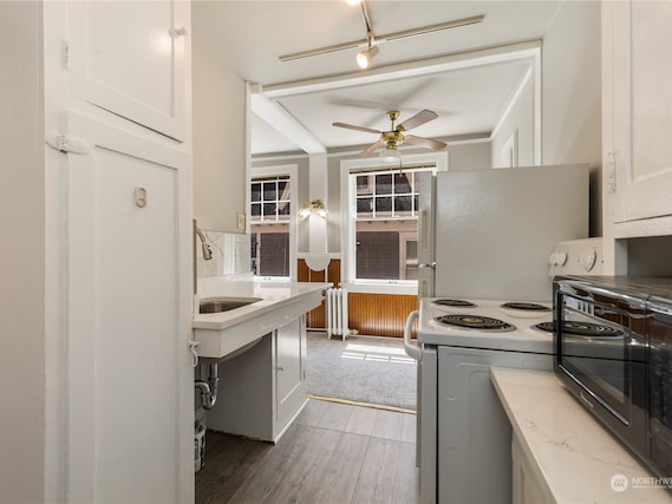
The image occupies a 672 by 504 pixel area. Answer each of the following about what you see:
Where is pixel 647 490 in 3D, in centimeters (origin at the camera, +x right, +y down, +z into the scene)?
(49, 38, 55)

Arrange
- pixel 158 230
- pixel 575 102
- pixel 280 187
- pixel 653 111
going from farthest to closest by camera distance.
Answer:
pixel 280 187, pixel 575 102, pixel 158 230, pixel 653 111

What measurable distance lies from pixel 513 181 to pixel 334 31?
144 centimetres

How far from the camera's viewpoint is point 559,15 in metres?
2.01

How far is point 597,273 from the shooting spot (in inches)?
52.3

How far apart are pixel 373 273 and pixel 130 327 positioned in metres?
3.72

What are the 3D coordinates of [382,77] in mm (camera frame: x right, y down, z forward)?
(355, -1374, 2628)

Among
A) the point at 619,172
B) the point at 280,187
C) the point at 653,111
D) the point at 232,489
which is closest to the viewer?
the point at 653,111

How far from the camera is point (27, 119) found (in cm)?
77

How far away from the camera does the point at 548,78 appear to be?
89.9 inches

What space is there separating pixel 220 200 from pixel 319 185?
2296 mm

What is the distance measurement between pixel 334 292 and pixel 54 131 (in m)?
3.71

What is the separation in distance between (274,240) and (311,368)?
7.13ft

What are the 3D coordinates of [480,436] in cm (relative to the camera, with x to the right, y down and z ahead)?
(46, 59, 109)

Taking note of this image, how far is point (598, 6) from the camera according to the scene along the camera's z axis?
167 cm

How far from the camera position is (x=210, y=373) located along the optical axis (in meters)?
1.66

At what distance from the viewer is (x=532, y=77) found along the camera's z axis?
2.57m

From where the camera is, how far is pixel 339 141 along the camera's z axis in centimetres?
423

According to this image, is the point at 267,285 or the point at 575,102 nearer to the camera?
the point at 575,102

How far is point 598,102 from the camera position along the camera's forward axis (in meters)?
1.66

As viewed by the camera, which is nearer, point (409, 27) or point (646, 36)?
point (646, 36)

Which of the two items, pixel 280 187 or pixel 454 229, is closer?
pixel 454 229

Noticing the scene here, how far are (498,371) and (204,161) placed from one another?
2104 millimetres
